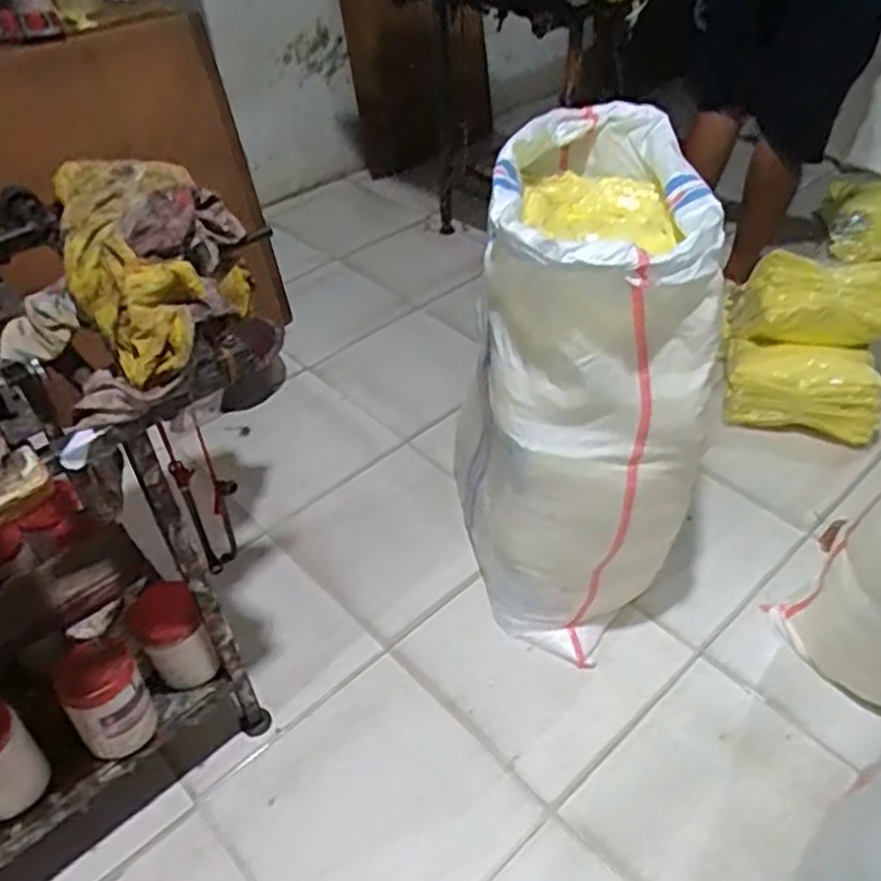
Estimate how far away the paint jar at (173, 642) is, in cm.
118.6
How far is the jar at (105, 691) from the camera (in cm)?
111.6
